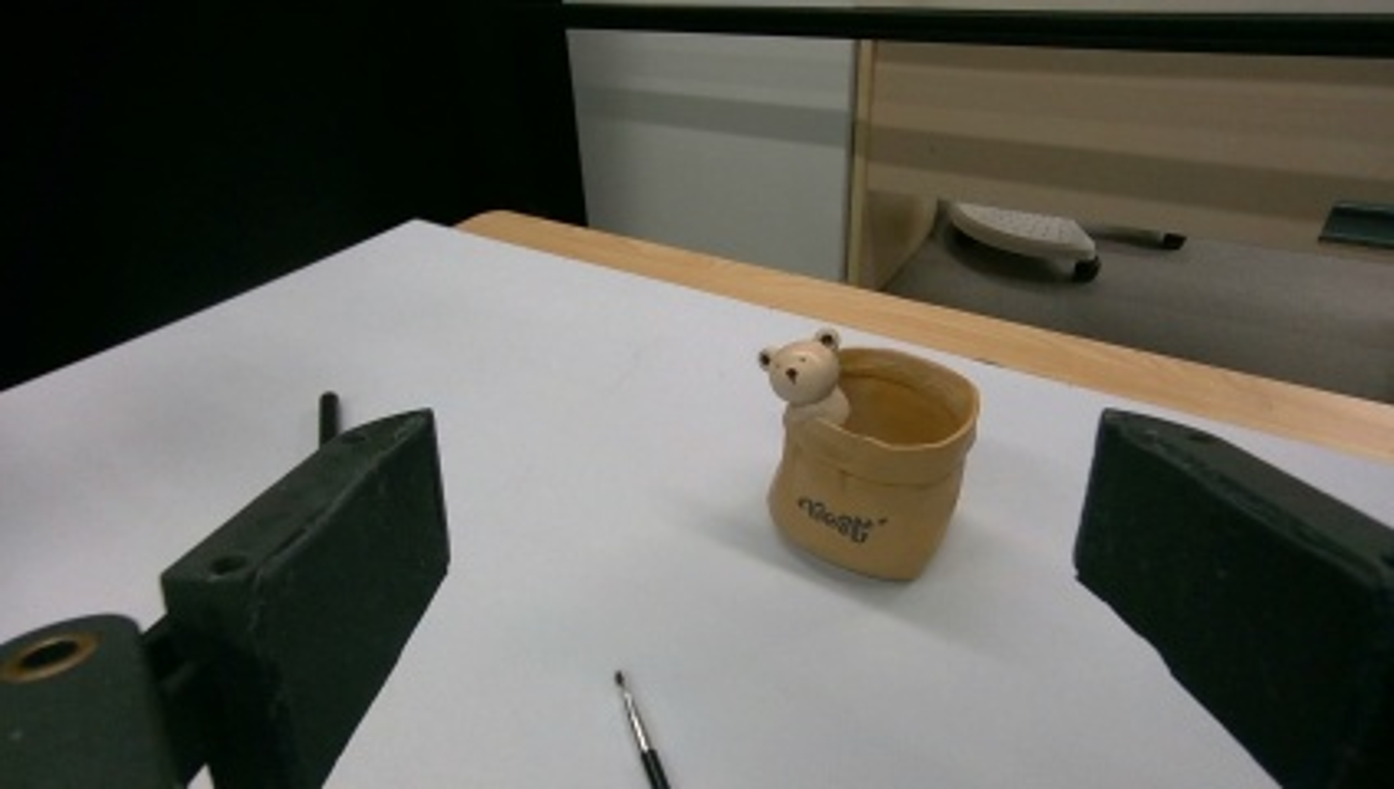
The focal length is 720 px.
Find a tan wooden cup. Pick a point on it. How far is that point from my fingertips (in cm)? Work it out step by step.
Where the fingertips would meet: at (751, 449), depth ≈ 11.2 cm
Tan wooden cup: at (869, 478), depth ≈ 27.5 cm
Ahead = object depth - fingertip depth = 27.5 - 11.2 = 16.3 cm
Right of the fingertips ≈ 5.9 cm
Down from the fingertips ≈ 2.3 cm
Straight-line distance = √(ahead² + right² + down²) = √(16.3² + 5.9² + 2.3²) = 17.5 cm
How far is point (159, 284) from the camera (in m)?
1.181
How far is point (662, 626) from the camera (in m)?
0.296
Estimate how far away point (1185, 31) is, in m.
0.854
